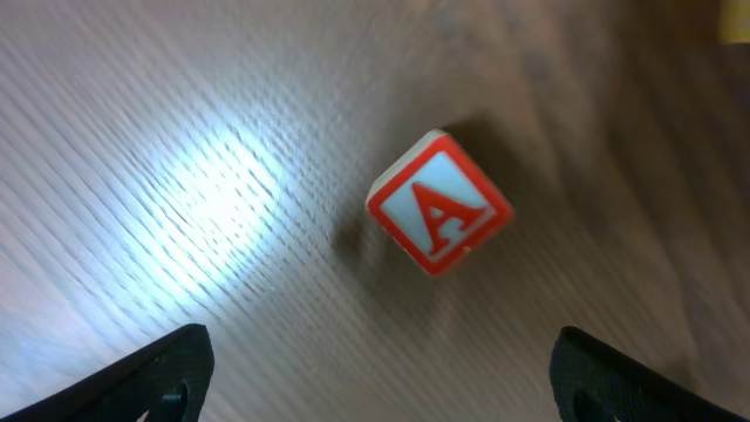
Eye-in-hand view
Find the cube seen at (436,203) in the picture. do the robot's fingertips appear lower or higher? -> lower
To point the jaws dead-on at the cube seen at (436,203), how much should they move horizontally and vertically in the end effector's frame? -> right by 1.7 centimetres and up by 2.9 centimetres
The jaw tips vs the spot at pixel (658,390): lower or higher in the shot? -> higher
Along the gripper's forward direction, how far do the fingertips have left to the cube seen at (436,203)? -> roughly 2.3 centimetres
